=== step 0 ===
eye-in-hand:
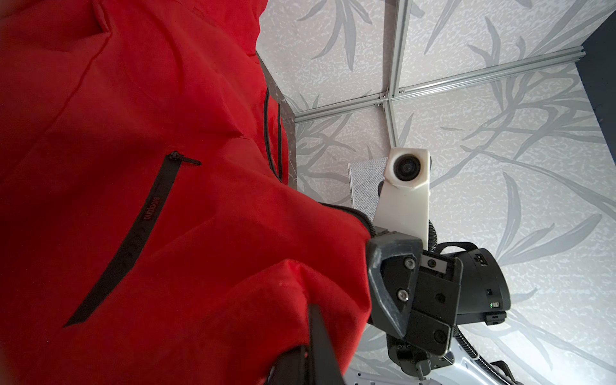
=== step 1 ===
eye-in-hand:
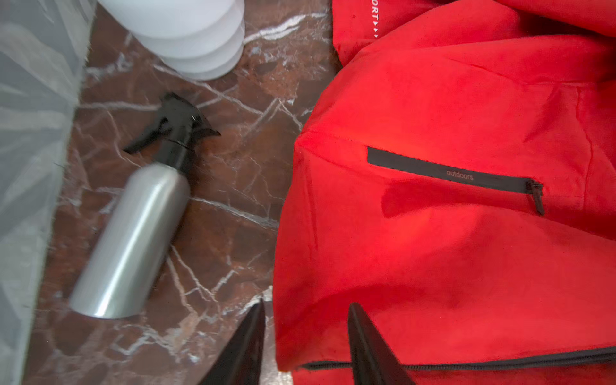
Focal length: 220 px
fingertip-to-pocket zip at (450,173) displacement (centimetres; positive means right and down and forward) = [+14.4, -0.7, +13.5]
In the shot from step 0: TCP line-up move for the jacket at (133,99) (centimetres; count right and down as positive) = [-16.4, -6.9]
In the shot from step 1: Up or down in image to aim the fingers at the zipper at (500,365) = down
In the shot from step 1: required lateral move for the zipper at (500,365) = right
